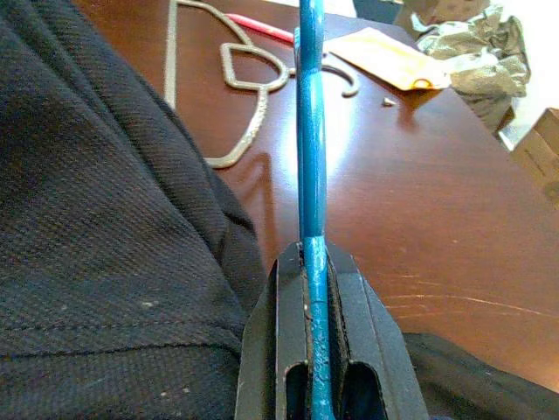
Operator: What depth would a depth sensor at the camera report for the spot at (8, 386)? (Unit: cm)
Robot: 6.8 cm.
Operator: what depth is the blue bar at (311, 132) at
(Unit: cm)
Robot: 9.1 cm.
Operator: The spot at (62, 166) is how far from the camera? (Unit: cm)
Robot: 8.7 cm.
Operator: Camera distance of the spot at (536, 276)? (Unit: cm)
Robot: 25.9 cm.
